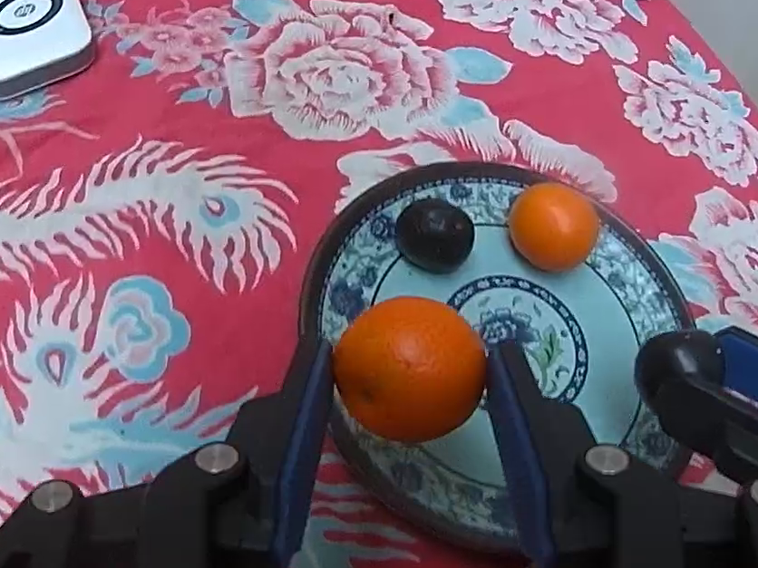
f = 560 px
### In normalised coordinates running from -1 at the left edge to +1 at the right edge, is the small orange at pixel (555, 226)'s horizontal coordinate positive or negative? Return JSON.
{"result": "positive"}

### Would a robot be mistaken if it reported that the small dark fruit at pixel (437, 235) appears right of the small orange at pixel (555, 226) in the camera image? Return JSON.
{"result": "yes"}

